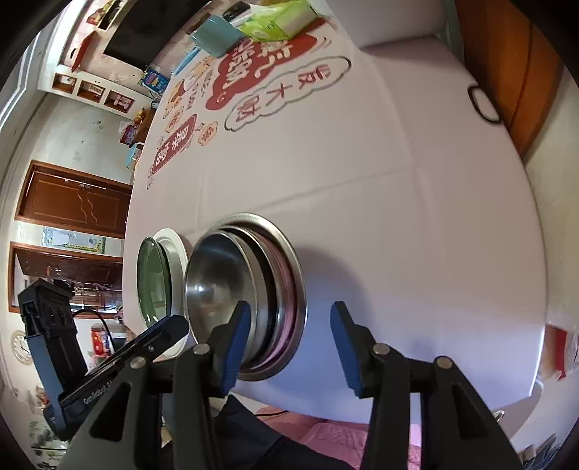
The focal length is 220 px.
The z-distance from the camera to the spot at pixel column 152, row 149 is 540 mm.
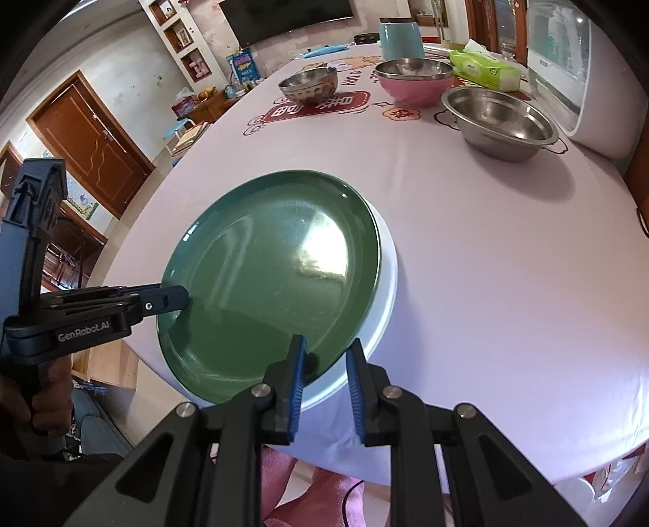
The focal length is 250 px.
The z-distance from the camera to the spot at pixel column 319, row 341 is 133 mm.
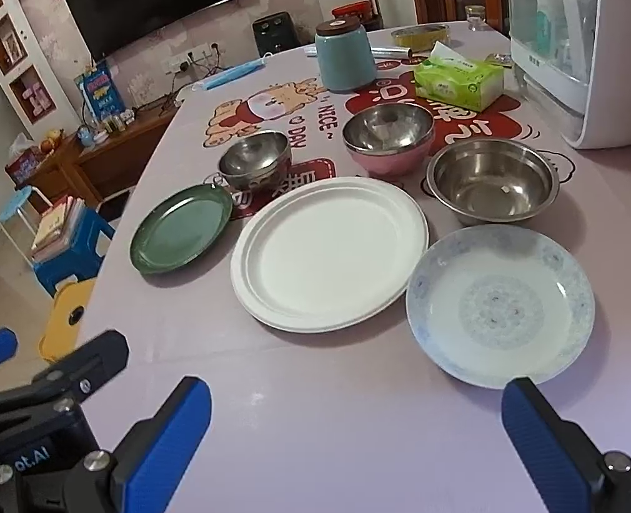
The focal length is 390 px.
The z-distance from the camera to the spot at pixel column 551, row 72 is 409 mm.
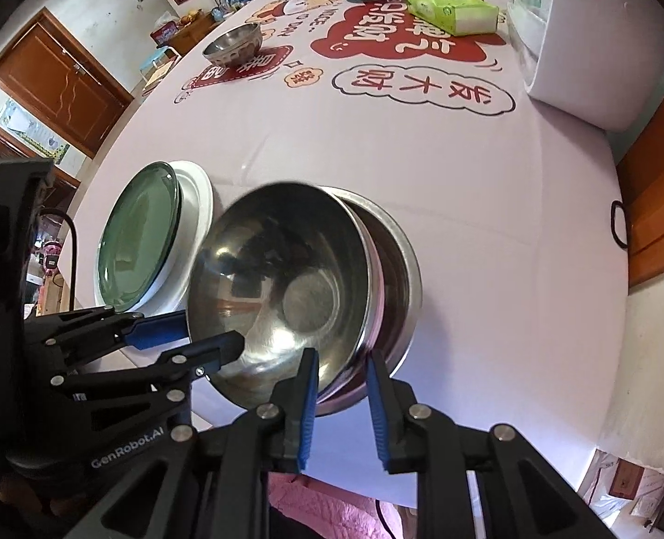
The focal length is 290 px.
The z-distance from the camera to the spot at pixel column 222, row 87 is 375 mm.
